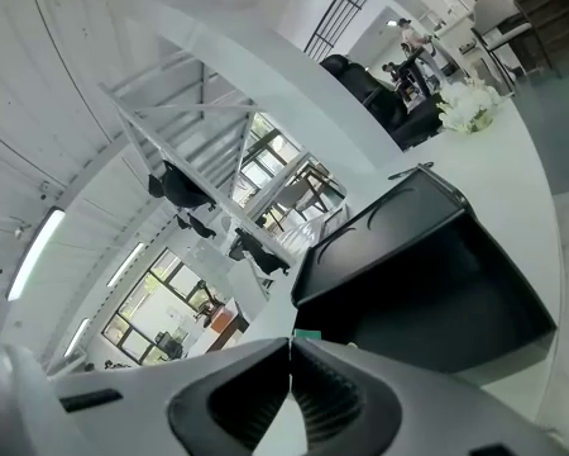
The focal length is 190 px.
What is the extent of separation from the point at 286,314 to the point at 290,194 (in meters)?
1.343

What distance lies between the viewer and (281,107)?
0.743 m

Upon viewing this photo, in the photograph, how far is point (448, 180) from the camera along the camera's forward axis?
0.913ft

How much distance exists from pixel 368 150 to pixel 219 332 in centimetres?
135.2

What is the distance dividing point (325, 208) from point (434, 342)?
1605mm

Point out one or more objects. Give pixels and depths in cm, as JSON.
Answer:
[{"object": "box", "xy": [425, 281], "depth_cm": 16.9}]

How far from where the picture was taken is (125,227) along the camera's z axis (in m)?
3.148

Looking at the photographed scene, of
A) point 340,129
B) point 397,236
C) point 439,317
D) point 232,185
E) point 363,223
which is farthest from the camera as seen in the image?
point 232,185

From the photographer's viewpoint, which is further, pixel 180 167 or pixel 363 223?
pixel 180 167

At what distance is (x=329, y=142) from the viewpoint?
73.9 centimetres

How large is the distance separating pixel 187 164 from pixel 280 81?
0.470 m

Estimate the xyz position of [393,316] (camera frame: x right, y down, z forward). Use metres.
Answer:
(0.126, 0.099, 0.185)

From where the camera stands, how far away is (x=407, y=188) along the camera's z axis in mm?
236

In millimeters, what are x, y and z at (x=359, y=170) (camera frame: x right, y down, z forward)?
(307, -242, 746)

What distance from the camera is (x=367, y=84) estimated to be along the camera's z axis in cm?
111.5

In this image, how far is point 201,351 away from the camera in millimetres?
1150

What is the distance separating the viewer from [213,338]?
3.847ft

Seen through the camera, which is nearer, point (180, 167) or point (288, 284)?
point (288, 284)
